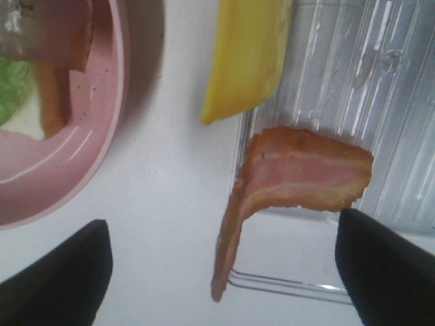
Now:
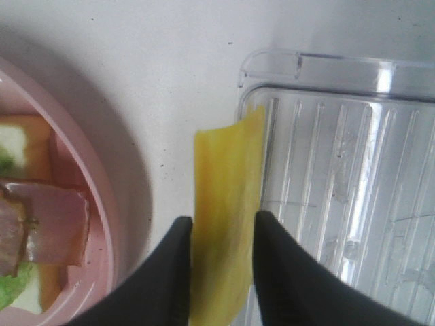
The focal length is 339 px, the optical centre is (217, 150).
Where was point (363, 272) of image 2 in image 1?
[403, 90]
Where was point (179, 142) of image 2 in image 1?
out of view
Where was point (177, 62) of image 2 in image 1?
out of view
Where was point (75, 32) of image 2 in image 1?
out of view
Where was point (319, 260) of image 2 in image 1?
[355, 75]
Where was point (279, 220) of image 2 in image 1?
[311, 30]
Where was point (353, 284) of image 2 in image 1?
[390, 105]
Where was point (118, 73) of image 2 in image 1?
out of view
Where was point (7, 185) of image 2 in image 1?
out of view
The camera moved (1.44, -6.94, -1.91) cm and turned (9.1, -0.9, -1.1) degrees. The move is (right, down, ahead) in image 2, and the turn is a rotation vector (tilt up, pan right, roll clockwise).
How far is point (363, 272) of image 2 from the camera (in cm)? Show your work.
Same point in image 1: (403, 90)
Lens distortion: small
Without the rotation = (403, 90) rotated by (-9.1, 0.9, 1.1) degrees = (408, 148)
Disparity in y = 148 - 272 = -124 px
Pixels from centre = 148 - 150 = -2 px
Depth = (focal length · move down - pixels from centre · move ahead) / disparity = (339 · (-6.94) - (-2) · (-1.91)) / (-124) = (-2352.66 - 3.82) / (-124) = -2356.48 / (-124) = 19.0 cm
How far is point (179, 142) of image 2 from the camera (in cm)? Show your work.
Same point in image 1: out of view, so can't triangulate
Estimated depth ≈ 18.4 cm
